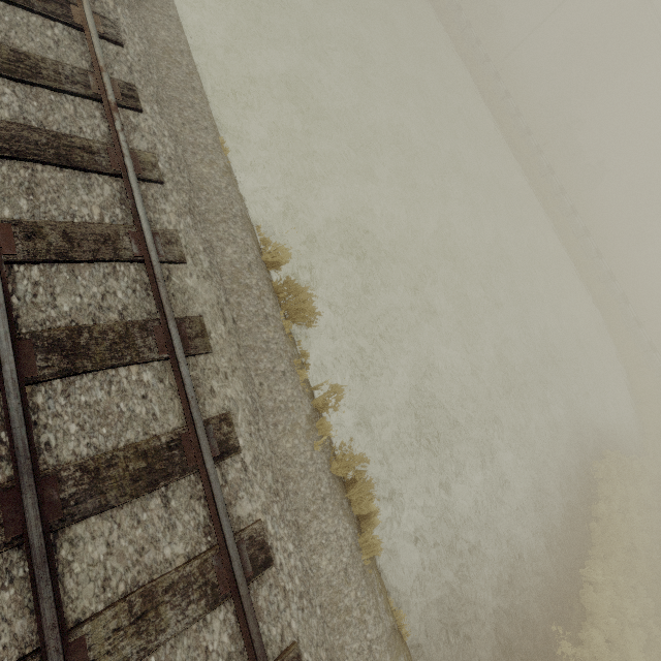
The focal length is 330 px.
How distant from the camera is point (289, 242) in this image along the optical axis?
8.01 metres

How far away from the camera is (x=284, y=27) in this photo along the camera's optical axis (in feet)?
40.3

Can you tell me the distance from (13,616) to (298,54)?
15776 millimetres

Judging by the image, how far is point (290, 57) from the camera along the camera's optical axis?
11.7 m

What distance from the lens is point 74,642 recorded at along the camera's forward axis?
287 centimetres

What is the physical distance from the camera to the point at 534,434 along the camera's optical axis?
11.1 meters

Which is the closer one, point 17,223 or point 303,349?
point 17,223

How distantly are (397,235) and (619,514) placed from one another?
12.6 meters

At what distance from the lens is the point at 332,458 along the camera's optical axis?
5.44 metres

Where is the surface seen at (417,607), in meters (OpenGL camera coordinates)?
(1.59, -5.06, -6.03)

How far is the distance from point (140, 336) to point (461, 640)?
7.87m

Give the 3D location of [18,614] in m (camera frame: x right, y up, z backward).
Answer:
(-2.63, -2.39, -2.78)

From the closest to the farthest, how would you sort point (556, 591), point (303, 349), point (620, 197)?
point (303, 349), point (556, 591), point (620, 197)

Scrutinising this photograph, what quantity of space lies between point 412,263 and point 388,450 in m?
6.40

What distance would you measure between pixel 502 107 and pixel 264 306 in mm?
31502

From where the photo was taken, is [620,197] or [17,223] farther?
[620,197]

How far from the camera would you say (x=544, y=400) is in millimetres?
12664

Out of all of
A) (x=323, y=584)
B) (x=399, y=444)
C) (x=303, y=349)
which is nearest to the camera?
(x=323, y=584)

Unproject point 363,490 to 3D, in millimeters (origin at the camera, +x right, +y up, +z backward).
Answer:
(546, -2680, -5551)

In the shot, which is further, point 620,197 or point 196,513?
point 620,197

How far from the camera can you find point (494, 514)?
830 centimetres
